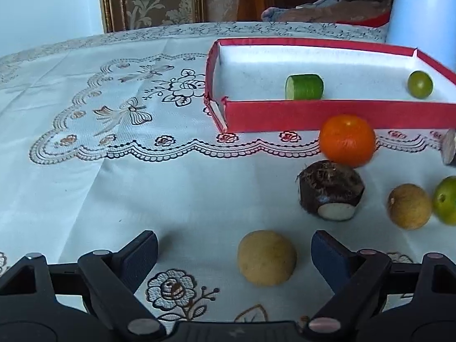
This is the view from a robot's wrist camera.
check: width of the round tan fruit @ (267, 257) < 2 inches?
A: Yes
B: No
A: Yes
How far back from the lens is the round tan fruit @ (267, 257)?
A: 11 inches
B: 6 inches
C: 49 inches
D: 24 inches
B: 6 inches
